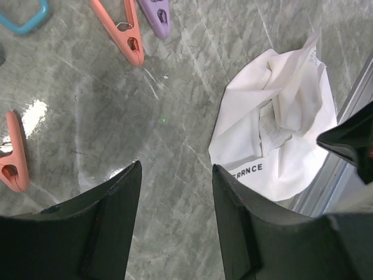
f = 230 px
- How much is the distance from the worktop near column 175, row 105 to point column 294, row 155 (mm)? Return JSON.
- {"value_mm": 175}
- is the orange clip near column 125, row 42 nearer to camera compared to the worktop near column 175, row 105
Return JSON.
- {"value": true}
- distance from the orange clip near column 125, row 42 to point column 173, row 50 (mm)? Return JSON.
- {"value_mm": 51}
